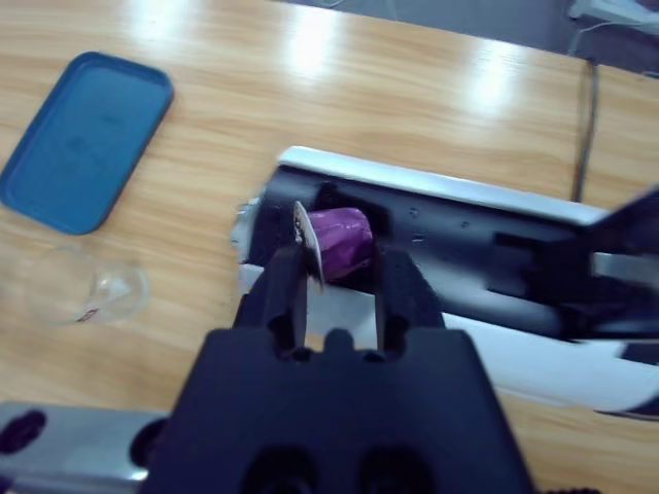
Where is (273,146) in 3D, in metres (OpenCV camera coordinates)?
(-0.080, -0.143, 0.381)

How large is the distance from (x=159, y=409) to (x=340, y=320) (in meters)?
0.303

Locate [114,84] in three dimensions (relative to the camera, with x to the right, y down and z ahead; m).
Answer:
(-0.300, -0.237, 0.404)

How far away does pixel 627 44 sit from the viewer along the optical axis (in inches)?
48.02

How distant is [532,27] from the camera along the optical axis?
1256 mm

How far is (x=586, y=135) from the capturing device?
0.369 meters

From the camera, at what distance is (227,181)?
374 mm

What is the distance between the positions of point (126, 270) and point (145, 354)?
0.095 m

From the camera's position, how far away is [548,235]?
0.433 ft

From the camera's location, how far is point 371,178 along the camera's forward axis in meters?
0.144

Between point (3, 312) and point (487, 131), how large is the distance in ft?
2.049

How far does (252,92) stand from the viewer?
0.397 metres

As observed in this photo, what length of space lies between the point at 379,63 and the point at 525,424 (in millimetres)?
457

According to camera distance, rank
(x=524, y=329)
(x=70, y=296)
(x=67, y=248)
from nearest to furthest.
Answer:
(x=524, y=329) < (x=67, y=248) < (x=70, y=296)

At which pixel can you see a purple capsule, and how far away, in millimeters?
(342,239), 114 millimeters

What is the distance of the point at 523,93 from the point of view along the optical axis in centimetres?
38.4

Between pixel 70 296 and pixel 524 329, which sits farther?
pixel 70 296

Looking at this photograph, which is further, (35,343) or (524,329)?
(35,343)
